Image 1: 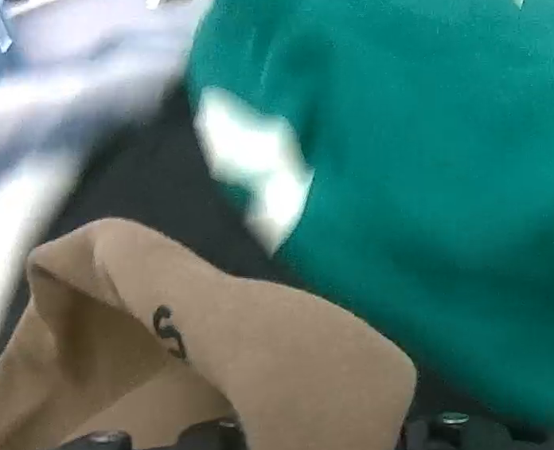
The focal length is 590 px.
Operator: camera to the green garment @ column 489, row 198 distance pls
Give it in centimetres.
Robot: 20.2
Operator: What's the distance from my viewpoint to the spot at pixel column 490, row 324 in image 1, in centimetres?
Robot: 21.0
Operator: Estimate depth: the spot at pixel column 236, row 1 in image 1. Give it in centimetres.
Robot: 30.5
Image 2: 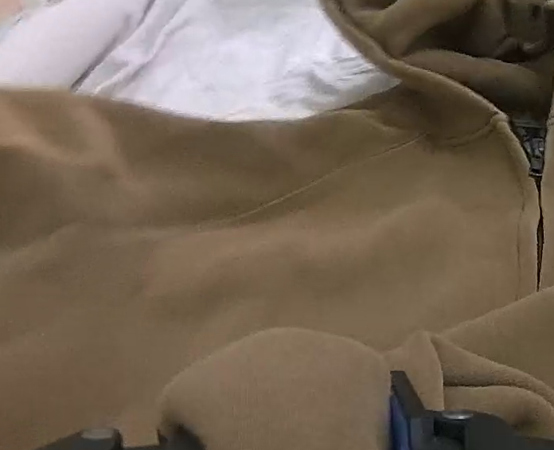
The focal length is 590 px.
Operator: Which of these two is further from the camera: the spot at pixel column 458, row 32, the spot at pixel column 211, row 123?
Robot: spot at pixel column 458, row 32
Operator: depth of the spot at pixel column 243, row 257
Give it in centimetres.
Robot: 33.5
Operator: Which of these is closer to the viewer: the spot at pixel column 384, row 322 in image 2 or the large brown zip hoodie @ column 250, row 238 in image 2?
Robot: spot at pixel column 384, row 322 in image 2
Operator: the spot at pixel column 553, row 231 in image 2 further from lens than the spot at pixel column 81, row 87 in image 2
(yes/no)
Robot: no
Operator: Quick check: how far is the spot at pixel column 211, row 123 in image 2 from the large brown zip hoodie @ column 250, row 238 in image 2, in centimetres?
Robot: 9.2
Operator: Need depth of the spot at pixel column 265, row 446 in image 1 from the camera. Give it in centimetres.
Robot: 8.9
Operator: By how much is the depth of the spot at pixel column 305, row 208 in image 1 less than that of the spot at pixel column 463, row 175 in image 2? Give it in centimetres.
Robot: 16.3
